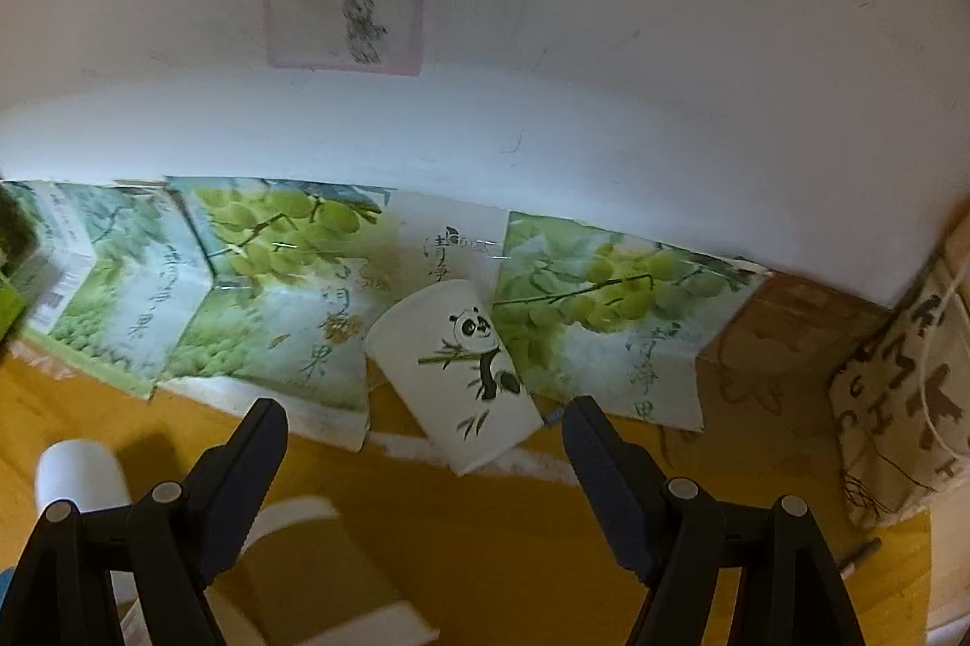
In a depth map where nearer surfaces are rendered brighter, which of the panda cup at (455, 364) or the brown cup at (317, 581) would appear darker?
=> the panda cup
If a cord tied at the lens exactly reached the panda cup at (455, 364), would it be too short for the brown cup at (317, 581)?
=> no
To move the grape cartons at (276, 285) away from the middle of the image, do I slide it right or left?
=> left
